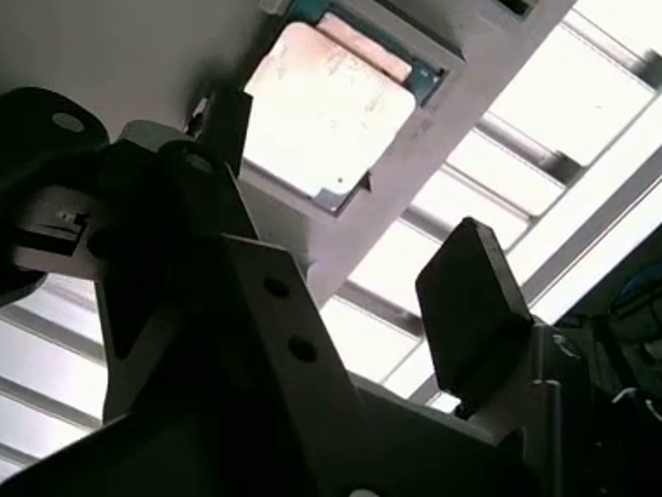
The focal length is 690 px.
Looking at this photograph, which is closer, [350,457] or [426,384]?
[350,457]

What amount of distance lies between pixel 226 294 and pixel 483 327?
0.062m

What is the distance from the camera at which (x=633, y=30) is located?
0.203 metres

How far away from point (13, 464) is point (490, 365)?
261 millimetres

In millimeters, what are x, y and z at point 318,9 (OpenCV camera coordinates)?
(-3, -63, 179)

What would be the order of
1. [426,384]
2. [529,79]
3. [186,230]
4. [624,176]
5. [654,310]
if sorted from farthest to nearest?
[654,310], [426,384], [624,176], [529,79], [186,230]

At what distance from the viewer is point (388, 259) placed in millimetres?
248

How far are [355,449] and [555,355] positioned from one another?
58mm

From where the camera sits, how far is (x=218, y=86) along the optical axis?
0.668 ft

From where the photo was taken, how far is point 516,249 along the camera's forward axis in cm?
24.6

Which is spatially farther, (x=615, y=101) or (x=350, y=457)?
(x=615, y=101)

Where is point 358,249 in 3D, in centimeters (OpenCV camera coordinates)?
(0.9, 0.0, 23.8)

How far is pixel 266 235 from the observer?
234 mm

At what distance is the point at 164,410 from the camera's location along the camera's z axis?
0.251 ft

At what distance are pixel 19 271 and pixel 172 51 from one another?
0.113 metres

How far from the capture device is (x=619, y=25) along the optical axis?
20.1 cm

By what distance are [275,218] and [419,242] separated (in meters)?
0.052

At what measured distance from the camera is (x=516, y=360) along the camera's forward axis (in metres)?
0.126

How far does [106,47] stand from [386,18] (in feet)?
0.268

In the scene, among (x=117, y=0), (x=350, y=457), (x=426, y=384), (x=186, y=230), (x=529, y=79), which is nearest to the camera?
(x=350, y=457)

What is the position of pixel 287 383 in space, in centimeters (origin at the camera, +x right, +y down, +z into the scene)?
(-0.5, 1.5, 7.6)

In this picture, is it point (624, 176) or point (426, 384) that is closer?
point (624, 176)

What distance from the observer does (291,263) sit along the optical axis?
0.319ft
